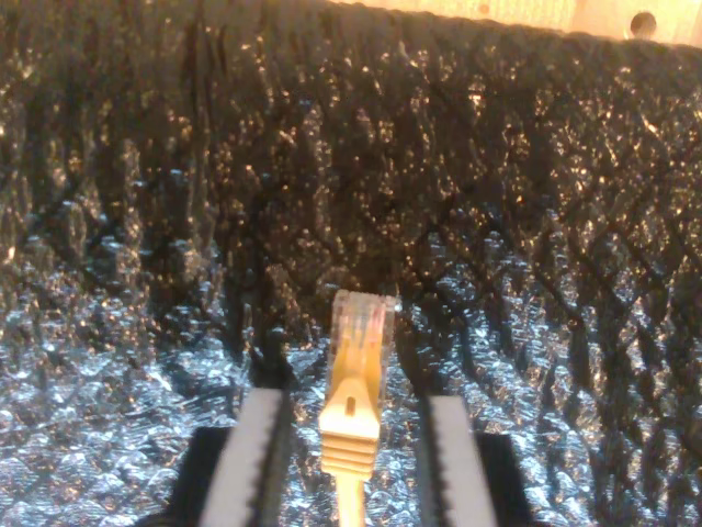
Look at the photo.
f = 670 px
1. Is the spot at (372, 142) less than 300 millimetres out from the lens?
yes
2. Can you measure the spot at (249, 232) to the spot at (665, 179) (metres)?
Roughly 0.087 metres in a straight line.
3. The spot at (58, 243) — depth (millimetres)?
131 millimetres from the camera.
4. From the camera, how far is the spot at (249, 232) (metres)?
Maybe 0.135 metres.
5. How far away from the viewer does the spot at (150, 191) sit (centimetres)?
I'd estimate 13.0 centimetres.
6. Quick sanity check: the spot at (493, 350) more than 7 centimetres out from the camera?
yes
